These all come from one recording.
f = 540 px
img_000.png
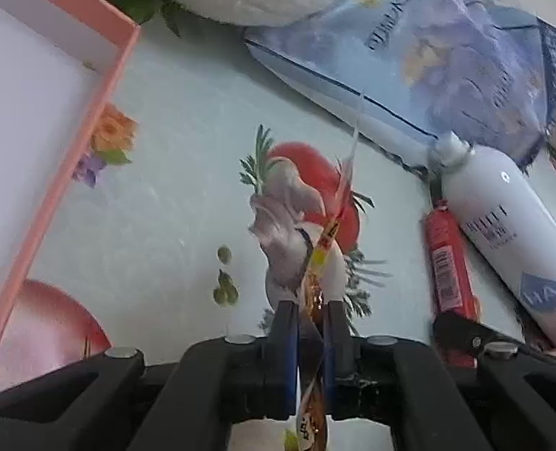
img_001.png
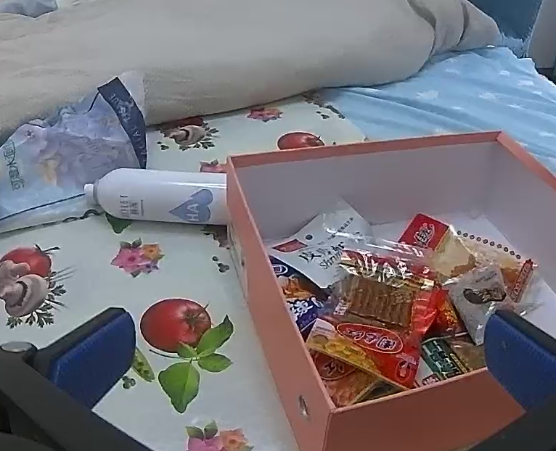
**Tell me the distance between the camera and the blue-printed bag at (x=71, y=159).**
That's 62.2 centimeters.

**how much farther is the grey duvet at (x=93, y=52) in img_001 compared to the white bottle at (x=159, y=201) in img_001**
Something like 19.6 centimeters.

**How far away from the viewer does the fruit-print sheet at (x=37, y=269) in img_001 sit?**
Depth: 54.9 centimeters.

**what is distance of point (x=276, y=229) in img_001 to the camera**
Depth: 59.8 centimeters.

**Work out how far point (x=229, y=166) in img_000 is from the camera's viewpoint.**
Its depth is about 25.3 centimeters.

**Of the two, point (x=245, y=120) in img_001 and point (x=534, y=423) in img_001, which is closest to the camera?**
That would be point (x=534, y=423) in img_001.

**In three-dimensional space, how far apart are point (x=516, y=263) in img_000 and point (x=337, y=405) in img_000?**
Around 29.4 centimeters.

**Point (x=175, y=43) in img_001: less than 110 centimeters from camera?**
Yes

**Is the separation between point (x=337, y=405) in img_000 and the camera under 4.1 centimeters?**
No

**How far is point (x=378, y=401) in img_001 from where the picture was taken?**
The depth is 30.6 centimeters.

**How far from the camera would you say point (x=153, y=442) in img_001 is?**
It's roughly 40.7 centimeters from the lens.

